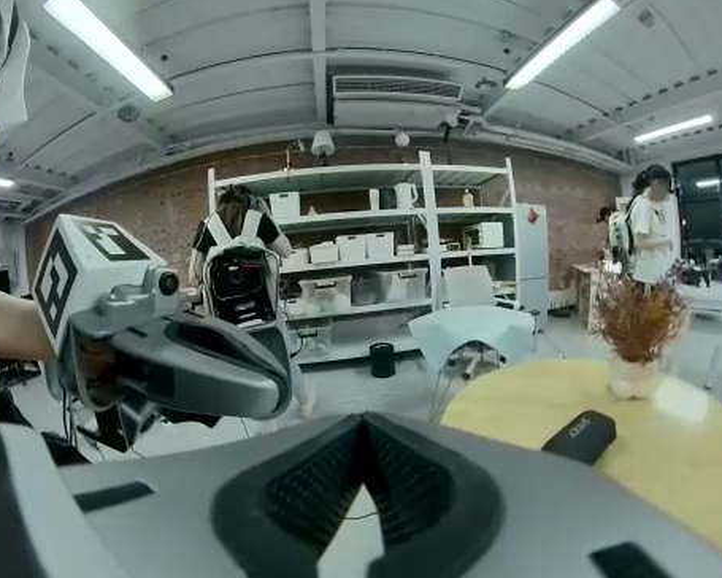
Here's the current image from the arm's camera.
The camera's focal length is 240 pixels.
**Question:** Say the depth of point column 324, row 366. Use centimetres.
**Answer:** 229.5

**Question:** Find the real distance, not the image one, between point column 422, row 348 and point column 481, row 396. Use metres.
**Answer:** 0.846

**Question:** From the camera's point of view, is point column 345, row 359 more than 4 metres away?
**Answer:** No

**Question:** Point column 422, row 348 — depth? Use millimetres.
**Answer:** 1283

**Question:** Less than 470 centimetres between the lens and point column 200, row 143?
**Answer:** Yes

